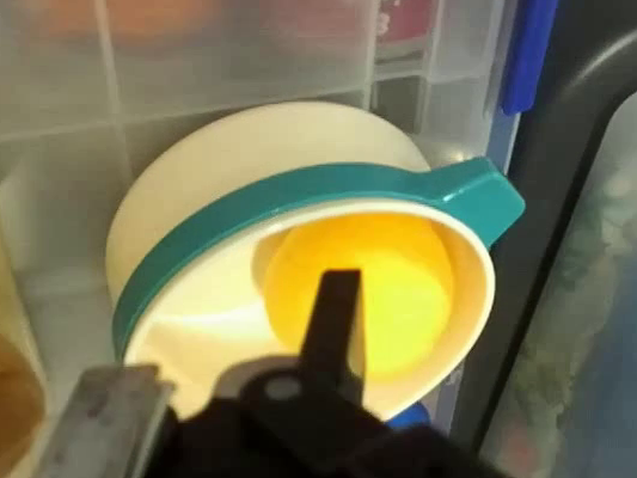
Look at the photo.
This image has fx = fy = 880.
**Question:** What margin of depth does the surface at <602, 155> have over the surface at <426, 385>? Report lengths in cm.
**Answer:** About 9 centimeters.

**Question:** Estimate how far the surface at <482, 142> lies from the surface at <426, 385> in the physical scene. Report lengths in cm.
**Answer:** Around 10 centimeters, point to point.

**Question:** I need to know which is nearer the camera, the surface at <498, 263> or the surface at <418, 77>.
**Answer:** The surface at <418, 77> is in front.

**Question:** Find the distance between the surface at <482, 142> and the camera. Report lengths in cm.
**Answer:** Around 34 centimeters.

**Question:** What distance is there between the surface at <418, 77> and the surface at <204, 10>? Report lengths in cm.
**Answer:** 8 centimeters

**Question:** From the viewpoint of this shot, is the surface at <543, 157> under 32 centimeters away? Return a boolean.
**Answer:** False

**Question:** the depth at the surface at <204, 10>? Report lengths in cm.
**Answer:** The depth is 27 centimeters.

